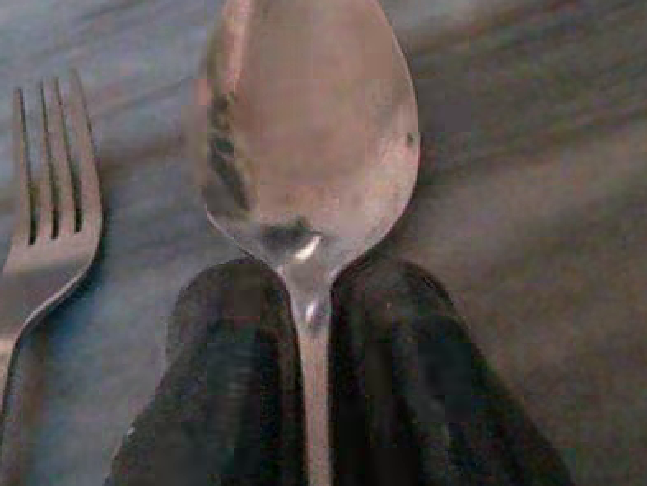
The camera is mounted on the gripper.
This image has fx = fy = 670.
the steel spoon @ (307, 98) camera range ... 12.7 centimetres
pixel (33, 129) distance from lens ... 16.1 centimetres
proximity winner pixel (37, 55) vs pixel (455, 325) ... Pixel (455, 325)
distance camera to pixel (377, 470) ... 6.9 centimetres
distance between the steel spoon @ (307, 98) and pixel (37, 55) ... 10.6 centimetres
depth of pixel (71, 401) ... 10.7 centimetres
